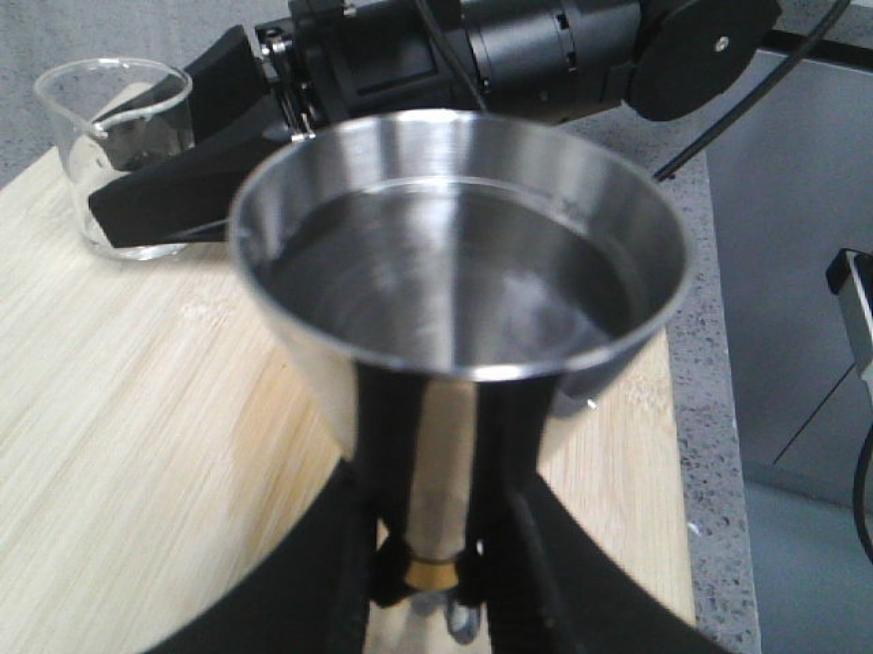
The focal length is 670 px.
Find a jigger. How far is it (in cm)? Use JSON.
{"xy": [459, 273], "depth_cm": 11.3}
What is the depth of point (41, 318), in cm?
23.4
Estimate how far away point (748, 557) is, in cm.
21.5
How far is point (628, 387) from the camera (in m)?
0.239
